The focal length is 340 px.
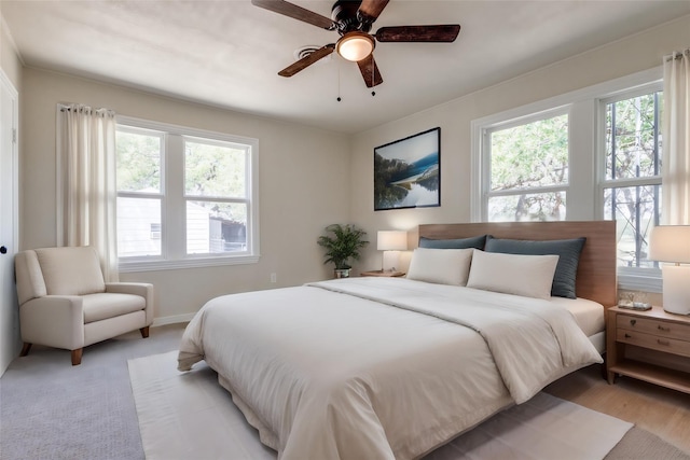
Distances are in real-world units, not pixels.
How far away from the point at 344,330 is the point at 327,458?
628mm

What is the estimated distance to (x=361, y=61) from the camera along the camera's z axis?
235 centimetres

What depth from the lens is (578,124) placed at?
2.96 m

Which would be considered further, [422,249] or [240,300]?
[422,249]

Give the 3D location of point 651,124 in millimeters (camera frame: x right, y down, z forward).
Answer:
(2415, -832, 2652)

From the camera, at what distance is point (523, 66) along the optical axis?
3.14 metres

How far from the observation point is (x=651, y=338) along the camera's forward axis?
2213mm

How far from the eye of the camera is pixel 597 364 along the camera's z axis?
263 cm

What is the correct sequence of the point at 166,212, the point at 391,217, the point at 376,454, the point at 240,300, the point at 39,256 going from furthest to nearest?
the point at 391,217, the point at 166,212, the point at 39,256, the point at 240,300, the point at 376,454

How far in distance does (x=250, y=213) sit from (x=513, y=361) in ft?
12.1

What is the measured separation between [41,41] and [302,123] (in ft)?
9.28

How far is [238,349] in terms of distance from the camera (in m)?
1.87

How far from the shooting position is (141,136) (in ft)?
12.6

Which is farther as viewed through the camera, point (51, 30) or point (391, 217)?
point (391, 217)

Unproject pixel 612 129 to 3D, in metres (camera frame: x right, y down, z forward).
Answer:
(2.27, -0.85, 2.85)

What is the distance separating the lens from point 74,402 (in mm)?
2121

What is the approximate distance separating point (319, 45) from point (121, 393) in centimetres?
295

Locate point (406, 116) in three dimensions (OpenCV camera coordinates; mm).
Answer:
(835, -1526, 4539)

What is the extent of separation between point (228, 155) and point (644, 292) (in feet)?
14.8

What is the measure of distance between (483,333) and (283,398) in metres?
1.01

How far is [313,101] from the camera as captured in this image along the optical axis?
400 centimetres

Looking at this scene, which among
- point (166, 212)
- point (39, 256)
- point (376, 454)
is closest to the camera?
point (376, 454)

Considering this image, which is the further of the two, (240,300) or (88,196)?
(88,196)
